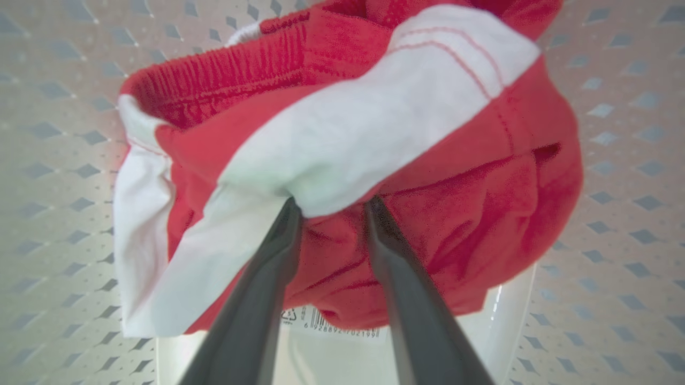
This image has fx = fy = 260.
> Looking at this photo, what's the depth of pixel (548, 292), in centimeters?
12.0
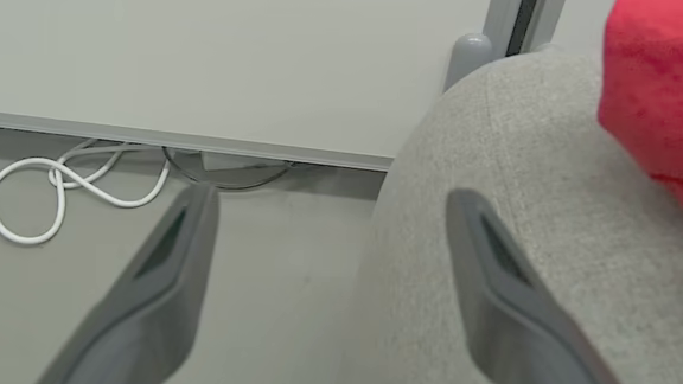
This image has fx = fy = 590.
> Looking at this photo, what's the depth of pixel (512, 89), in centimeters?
26.8
